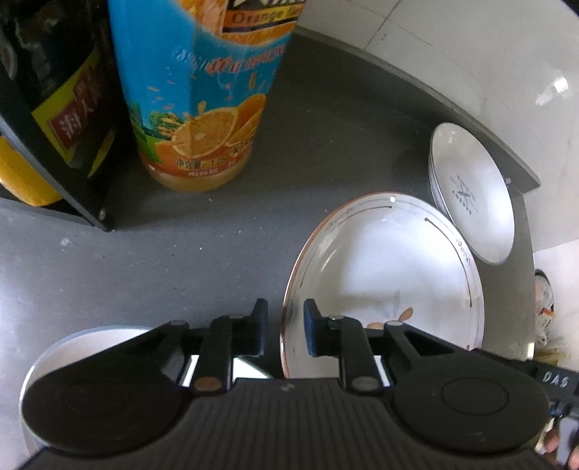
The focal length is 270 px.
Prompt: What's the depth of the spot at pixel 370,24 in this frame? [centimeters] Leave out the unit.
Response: 18.3

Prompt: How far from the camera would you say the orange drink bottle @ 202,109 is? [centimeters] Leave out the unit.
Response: 9.4

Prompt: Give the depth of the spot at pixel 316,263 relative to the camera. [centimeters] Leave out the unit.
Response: 17.6

